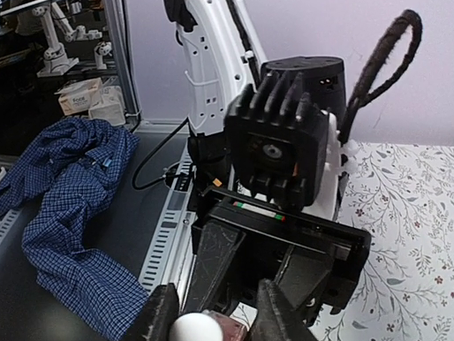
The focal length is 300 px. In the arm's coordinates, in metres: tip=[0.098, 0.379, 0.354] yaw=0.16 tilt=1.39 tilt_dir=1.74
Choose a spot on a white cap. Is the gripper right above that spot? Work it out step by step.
White cap: pixel (196, 334)
Spot straight below the gripper: (219, 320)
Gap right in the image ~ -0.006 m
Gap up in the image ~ -0.016 m
Image right, in the arm's axes = (cos(yaw), sin(yaw)) = (cos(0.16), sin(0.16)) = (0.987, 0.159)
Image up, in the arm's axes = (-sin(yaw), cos(yaw)) = (-0.159, 0.987)
Move = gap right * image right + gap up * image up = -0.006 * (0.987, 0.159) + (-0.016) * (-0.159, 0.987) = (-0.003, -0.017) m
Goal = tip + move = (0.098, 0.379) + (-0.003, -0.017) = (0.095, 0.362) m
Distance to move = sqrt((-0.003)**2 + (-0.017)**2) = 0.017 m
Lined up (within 0.02 m)? 0.017 < 0.02, so yes
